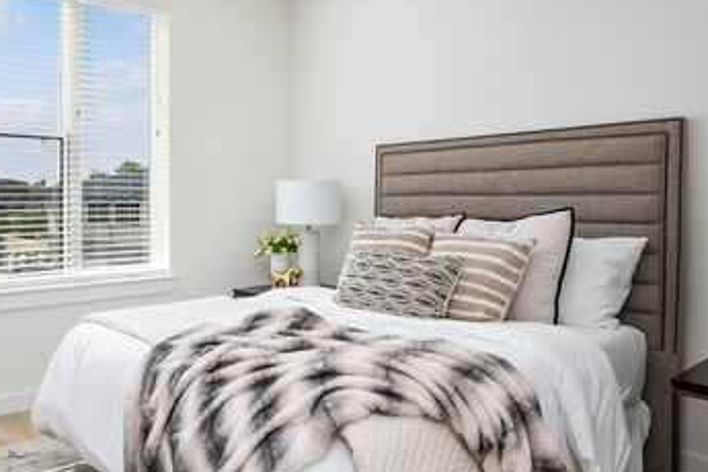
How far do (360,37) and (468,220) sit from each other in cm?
165

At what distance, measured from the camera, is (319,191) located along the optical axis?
4.15 meters

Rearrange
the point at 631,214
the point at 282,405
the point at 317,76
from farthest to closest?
the point at 317,76 → the point at 631,214 → the point at 282,405

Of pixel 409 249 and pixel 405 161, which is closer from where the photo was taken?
pixel 409 249

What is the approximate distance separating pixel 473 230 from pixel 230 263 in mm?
1912

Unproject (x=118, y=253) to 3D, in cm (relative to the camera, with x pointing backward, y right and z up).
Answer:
(-389, -155, -12)

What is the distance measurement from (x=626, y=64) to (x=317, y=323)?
2005 mm

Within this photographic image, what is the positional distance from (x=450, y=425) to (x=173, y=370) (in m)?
0.83

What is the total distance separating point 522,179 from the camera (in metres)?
3.46

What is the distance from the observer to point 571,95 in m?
3.36

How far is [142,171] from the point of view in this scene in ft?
13.1

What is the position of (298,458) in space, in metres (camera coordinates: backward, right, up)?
(-1.51, -0.14, -0.52)

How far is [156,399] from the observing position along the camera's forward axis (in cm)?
190

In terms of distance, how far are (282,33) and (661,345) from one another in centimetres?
323

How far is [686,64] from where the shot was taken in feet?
9.90

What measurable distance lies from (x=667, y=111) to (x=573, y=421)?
1.56 metres

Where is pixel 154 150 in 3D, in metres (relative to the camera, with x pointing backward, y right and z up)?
(-4.05, -1.36, 0.58)

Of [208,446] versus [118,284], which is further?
[118,284]

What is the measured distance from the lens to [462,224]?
3.41 metres

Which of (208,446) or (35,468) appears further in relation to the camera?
(35,468)

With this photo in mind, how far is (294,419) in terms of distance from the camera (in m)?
1.60

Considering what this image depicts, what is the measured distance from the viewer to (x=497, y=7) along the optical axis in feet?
11.8

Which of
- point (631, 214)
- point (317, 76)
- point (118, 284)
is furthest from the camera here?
point (317, 76)
